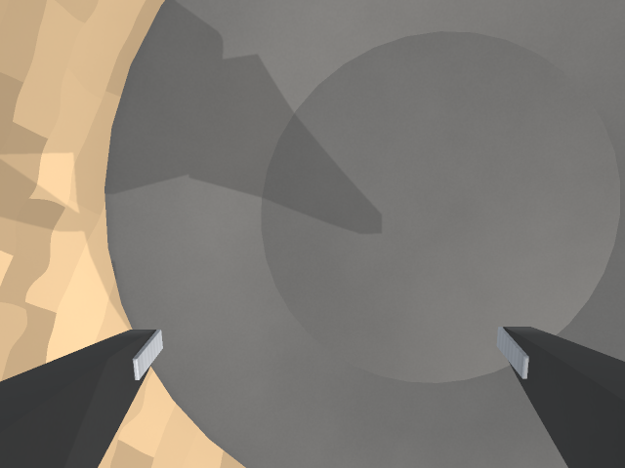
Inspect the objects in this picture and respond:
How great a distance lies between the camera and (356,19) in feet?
0.472

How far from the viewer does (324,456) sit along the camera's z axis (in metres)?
0.167

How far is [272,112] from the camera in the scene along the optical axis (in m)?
0.152

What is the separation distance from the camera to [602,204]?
0.520 feet

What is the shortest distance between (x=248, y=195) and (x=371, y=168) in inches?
1.68

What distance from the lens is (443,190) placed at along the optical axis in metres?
0.158

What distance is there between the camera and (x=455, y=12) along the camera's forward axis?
14.4 cm

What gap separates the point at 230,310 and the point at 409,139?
0.278 ft

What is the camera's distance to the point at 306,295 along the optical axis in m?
0.168

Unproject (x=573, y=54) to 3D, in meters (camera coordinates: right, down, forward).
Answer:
(0.082, -0.057, 0.146)

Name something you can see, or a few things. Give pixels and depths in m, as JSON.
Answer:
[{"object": "plate", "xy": [370, 218], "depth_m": 0.161}]

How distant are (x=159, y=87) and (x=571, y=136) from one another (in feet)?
0.435

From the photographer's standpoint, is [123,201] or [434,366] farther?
[434,366]

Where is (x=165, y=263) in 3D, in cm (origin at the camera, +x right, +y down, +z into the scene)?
(-4.8, 1.0, 15.3)

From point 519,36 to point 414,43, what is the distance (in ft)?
0.107

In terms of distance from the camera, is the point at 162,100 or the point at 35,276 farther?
the point at 35,276

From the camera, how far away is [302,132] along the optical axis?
0.509ft
